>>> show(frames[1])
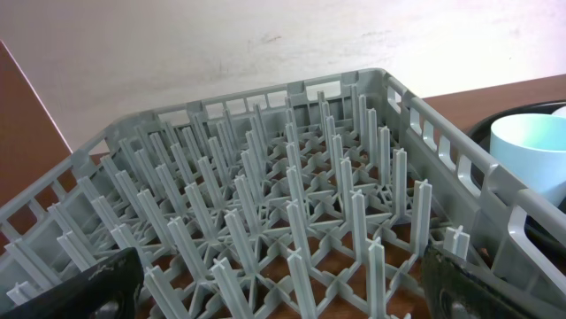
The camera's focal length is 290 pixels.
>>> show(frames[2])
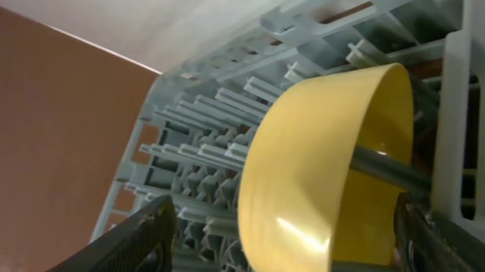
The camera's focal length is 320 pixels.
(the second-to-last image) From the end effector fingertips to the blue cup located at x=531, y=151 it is 10.6 in.
